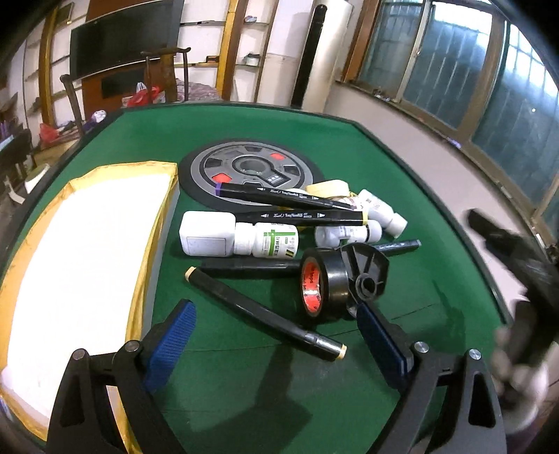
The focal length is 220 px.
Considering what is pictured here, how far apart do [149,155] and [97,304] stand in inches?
10.65

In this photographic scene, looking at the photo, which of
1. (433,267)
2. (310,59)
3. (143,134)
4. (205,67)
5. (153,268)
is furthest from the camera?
(205,67)

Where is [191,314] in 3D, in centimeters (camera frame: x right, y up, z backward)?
(-4.5, -3.9, -10.2)

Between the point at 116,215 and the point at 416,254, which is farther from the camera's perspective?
the point at 416,254

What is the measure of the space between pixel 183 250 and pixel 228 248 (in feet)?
0.140

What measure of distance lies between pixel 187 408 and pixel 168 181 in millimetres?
222

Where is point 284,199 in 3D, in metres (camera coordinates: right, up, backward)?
(0.008, 0.041, -0.209)

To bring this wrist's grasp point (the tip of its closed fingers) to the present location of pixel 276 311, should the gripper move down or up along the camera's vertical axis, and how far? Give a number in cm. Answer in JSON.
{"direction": "down", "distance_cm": 2.6}

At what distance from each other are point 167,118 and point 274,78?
1.905 meters

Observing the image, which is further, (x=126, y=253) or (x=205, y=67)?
(x=205, y=67)

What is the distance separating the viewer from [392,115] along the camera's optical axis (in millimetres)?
1160

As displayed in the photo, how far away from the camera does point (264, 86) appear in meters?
1.786

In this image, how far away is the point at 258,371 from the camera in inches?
5.43

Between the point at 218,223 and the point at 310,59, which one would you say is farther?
the point at 310,59

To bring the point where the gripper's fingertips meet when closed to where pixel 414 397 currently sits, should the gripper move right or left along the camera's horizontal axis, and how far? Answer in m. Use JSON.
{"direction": "right", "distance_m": 0.040}

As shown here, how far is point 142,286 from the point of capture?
11.5cm

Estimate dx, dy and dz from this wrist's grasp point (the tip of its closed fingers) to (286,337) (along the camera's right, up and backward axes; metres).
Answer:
(0.009, -0.044, -0.030)

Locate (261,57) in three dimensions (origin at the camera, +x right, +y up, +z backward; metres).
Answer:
(-0.134, 1.691, -1.444)

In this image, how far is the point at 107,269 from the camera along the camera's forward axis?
0.156 meters

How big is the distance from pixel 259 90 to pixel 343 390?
2.367 meters

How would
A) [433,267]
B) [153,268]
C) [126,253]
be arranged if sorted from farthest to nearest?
[433,267], [126,253], [153,268]

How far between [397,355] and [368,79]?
2163 mm

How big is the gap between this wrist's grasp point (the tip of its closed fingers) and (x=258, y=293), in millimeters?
56

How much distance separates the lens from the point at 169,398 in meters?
0.107

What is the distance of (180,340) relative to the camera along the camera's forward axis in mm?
86

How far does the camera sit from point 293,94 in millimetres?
1627

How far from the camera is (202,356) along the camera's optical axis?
0.136 m
